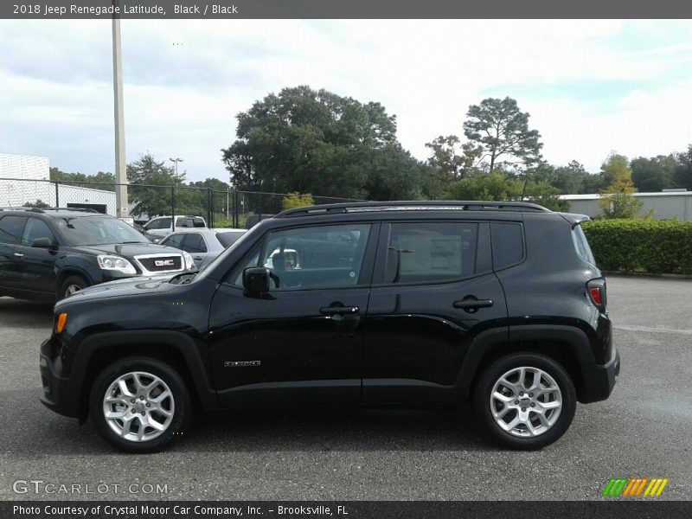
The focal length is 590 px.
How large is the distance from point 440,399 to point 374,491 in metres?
0.93

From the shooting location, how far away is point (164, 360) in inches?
171

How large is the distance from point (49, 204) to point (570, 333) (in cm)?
3462

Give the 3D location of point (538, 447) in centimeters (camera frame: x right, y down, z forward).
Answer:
(140, 137, 430)

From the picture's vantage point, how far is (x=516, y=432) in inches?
169

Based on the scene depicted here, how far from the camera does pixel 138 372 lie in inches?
167

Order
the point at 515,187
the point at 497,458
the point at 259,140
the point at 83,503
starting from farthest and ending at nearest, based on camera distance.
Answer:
the point at 259,140, the point at 515,187, the point at 497,458, the point at 83,503

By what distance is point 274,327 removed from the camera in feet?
13.9

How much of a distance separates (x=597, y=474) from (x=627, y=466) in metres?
0.29

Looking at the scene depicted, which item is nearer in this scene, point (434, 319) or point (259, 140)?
point (434, 319)

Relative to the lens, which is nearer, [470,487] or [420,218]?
[470,487]

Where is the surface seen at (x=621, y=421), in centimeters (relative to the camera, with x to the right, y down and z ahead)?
(230, 136, 496)

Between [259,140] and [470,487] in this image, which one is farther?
[259,140]

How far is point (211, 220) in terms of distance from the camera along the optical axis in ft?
70.8

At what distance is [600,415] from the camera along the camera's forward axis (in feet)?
16.8

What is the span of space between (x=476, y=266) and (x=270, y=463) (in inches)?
80.2

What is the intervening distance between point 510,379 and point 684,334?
558 centimetres

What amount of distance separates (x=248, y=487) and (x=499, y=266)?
2332 mm

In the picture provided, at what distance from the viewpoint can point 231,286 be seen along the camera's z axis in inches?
171

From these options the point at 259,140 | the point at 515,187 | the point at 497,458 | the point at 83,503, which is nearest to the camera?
the point at 83,503

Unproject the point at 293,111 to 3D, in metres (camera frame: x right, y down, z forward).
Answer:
(-5.86, -16.60, 66.31)

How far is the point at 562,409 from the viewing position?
14.0 feet

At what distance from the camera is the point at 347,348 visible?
4242 millimetres
